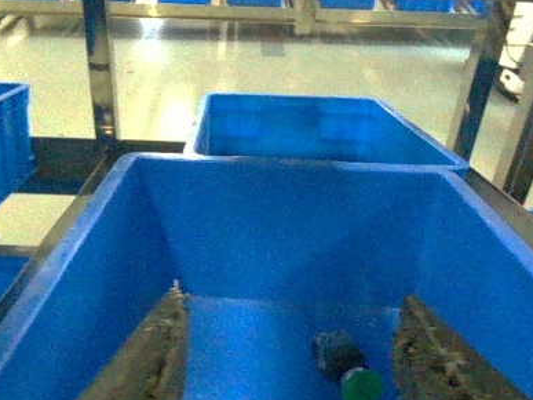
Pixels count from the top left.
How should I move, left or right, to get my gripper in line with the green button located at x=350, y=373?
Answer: right
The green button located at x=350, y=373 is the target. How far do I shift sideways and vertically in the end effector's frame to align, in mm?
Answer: 86 right, 311 down
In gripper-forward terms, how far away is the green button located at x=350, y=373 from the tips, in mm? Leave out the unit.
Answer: 255
